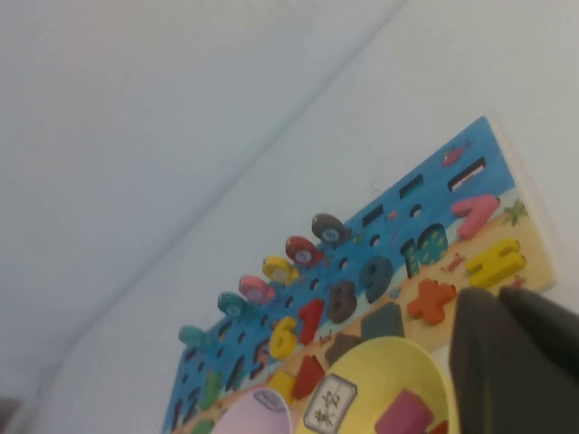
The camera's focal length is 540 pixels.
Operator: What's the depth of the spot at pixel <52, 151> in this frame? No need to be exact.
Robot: 84 cm
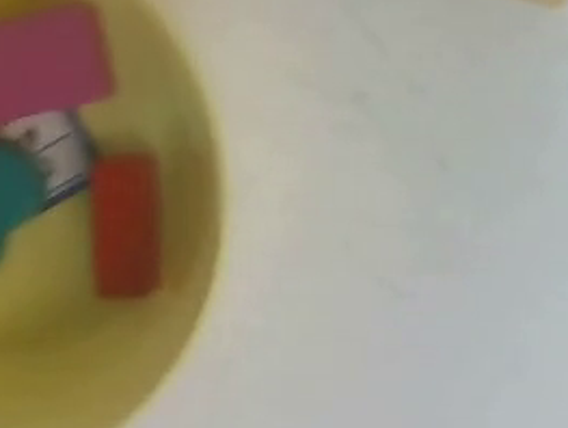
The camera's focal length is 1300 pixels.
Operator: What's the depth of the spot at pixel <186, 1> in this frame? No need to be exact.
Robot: 31 cm
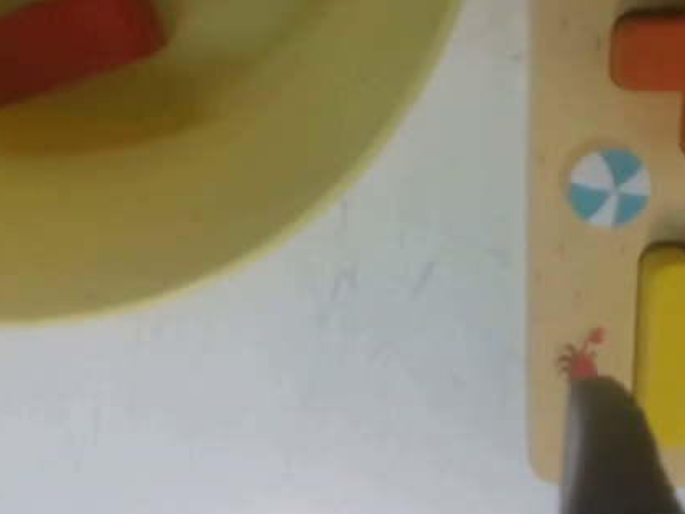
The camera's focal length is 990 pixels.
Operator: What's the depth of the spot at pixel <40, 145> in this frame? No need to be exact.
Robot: 16 cm
